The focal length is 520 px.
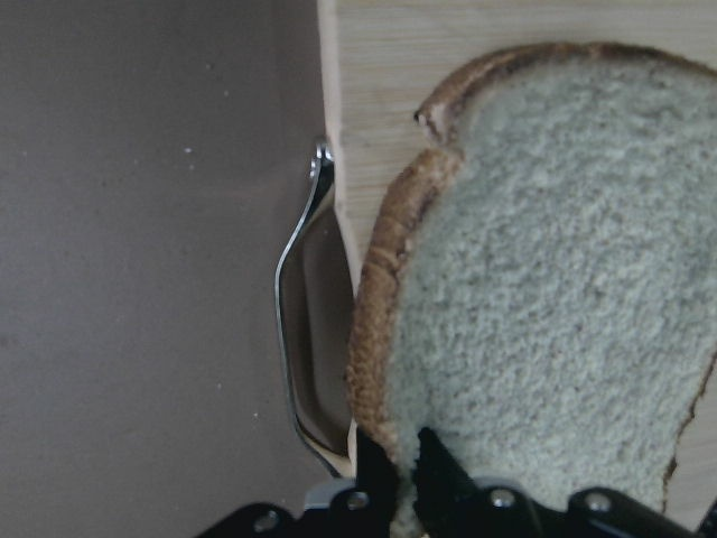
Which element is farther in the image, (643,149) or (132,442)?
(132,442)

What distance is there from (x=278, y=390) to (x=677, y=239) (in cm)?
11.8

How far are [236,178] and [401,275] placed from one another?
0.170ft

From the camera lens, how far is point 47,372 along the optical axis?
14.7 cm

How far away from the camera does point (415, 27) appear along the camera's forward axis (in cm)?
11.9

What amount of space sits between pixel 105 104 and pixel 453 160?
8.5cm

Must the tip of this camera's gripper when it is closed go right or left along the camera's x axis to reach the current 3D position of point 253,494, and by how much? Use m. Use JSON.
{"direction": "left", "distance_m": 0.047}

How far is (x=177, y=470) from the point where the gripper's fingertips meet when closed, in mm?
70

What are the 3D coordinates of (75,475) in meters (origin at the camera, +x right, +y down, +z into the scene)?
(-0.088, 0.064, 0.160)

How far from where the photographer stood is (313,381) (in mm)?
161

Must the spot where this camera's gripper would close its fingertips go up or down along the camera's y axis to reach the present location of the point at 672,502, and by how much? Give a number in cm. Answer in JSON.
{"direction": "down", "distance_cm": 2.7}

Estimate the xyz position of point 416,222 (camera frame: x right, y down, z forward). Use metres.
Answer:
(0.013, -0.011, 0.119)

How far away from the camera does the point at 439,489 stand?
4.73 inches

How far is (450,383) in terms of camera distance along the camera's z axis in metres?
0.13

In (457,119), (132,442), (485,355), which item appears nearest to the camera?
(457,119)

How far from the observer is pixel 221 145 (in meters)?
0.13

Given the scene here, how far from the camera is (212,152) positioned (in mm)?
134

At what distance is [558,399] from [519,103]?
79mm

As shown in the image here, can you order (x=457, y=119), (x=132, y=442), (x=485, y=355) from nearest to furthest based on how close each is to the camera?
(x=457, y=119), (x=485, y=355), (x=132, y=442)

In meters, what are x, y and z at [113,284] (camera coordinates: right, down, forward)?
(-0.067, 0.004, 0.142)

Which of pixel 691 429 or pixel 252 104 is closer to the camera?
pixel 252 104

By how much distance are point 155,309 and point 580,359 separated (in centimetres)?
11.7

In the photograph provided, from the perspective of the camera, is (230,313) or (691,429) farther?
(691,429)

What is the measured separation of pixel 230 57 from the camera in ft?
0.42

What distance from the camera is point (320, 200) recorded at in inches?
5.49

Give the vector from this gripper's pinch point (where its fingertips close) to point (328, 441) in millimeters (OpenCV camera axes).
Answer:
(-22, -2, 9)

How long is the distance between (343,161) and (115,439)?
0.11 metres
